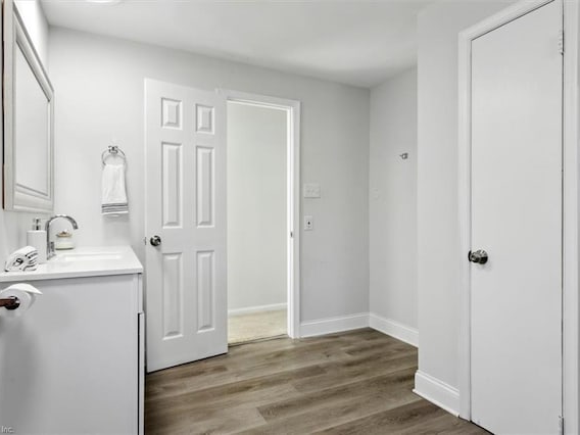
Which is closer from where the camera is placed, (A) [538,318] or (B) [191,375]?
(A) [538,318]

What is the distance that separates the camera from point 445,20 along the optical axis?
81.2 inches

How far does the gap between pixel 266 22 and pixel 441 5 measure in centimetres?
107

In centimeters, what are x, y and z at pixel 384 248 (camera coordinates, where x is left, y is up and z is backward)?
(-89, -29, -347)

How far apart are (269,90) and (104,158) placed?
55.7 inches

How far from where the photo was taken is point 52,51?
2.51 metres

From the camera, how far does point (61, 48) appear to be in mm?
2534

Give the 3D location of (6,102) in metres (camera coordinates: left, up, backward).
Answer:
(1.04, 0.42, -1.41)

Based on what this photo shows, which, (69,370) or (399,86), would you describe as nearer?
(69,370)

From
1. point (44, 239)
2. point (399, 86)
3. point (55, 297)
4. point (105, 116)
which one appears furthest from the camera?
point (399, 86)

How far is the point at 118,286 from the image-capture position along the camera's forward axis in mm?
1539

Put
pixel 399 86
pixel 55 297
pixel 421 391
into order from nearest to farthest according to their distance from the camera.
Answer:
pixel 55 297, pixel 421 391, pixel 399 86

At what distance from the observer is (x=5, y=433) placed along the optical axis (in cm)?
136

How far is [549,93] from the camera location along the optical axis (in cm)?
154

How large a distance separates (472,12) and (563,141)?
2.87 ft

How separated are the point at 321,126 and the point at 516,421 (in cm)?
261

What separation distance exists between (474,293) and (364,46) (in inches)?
74.7

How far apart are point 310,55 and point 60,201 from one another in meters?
2.08

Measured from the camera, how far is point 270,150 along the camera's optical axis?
4254 millimetres

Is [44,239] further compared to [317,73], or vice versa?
[317,73]

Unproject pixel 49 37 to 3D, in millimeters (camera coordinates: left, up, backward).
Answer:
(1567, 1178, -2497)

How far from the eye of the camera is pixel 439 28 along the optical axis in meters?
2.11

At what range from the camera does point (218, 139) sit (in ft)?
9.57
